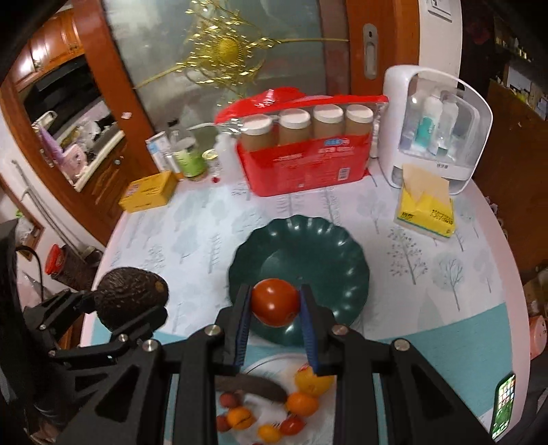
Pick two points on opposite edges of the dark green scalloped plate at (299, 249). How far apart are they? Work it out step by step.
Actual size ≈ 23.9 cm
Edges: (235, 252), (368, 278)
Apparent size = √((368 − 235)² + (278 − 252)²) = 136 px
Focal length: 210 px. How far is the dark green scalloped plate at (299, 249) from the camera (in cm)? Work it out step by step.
Distance = focal length × actual size / apparent size = 210 × 23.9 / 136 = 36.9 cm
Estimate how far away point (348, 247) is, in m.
0.36
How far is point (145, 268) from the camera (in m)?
0.42
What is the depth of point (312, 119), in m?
0.33
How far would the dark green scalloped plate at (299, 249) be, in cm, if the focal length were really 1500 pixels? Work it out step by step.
Distance = focal length × actual size / apparent size = 1500 × 23.9 / 136 = 263.6 cm
